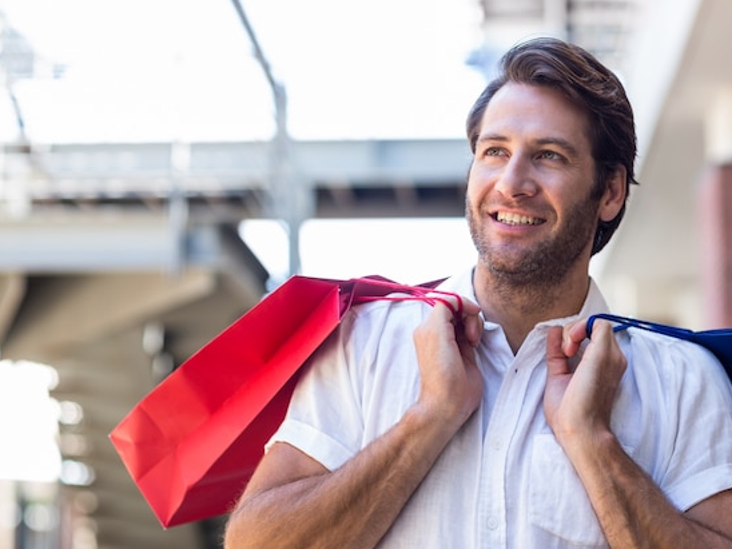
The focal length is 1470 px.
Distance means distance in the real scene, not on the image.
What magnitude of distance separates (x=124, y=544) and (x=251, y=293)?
6029 millimetres

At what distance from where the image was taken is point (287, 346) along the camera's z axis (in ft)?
10.1

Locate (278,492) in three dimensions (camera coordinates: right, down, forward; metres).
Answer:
(-0.16, 0.40, 2.71)

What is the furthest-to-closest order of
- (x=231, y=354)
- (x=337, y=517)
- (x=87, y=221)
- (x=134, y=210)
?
(x=134, y=210) → (x=87, y=221) → (x=231, y=354) → (x=337, y=517)

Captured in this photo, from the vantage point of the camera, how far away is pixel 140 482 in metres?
3.23

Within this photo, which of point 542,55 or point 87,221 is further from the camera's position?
point 87,221

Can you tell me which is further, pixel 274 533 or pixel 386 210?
pixel 386 210

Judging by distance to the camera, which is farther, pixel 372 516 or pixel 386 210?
pixel 386 210

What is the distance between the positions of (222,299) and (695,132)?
6.01 m

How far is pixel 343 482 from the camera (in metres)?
2.65

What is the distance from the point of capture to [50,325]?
1339 centimetres

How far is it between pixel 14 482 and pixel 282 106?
101 ft

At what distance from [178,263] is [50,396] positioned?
4.04 meters

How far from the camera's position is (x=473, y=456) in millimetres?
2799

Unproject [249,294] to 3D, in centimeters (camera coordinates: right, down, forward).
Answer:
(-107, 18, 1343)

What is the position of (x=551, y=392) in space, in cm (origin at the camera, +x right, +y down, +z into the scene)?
(36, 23, 287)

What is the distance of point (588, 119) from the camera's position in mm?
3030

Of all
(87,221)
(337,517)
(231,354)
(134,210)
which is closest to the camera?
(337,517)

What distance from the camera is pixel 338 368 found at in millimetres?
2942

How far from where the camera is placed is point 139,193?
13.4m

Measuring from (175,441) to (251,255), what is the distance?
10231mm

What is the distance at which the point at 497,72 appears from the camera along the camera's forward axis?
10.2 feet

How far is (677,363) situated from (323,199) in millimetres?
11412
